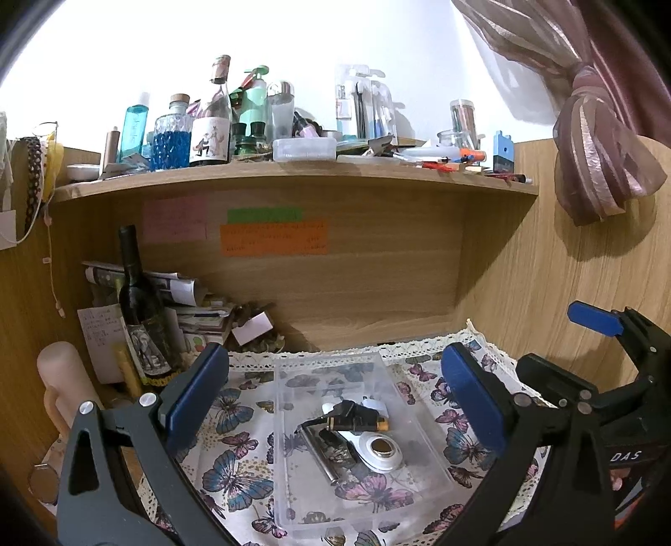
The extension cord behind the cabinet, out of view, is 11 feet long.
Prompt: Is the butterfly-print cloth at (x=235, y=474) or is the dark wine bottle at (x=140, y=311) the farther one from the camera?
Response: Between the butterfly-print cloth at (x=235, y=474) and the dark wine bottle at (x=140, y=311), the more distant from the lens is the dark wine bottle.

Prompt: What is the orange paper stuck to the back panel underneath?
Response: The wooden shelf.

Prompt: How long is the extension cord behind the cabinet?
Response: The extension cord is 11 feet long.

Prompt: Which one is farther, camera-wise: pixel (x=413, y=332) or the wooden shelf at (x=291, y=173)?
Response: In this photo, of pixel (x=413, y=332) and the wooden shelf at (x=291, y=173), the more distant one is pixel (x=413, y=332).

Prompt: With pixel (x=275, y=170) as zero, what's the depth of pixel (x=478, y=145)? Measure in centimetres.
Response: Depth-wise, pixel (x=478, y=145) exceeds pixel (x=275, y=170) by 16.3 cm.

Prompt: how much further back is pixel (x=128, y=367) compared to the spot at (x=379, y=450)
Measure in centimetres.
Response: Subtracting the depth of the spot at (x=379, y=450) from that of pixel (x=128, y=367) gives 6.5 cm.

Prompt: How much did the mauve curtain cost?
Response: The photo can't show what the curtain cost, so I can't tell.

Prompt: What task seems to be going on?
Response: Two gripper arms seem to be about to pick up or sort the small items in the middle of the table.

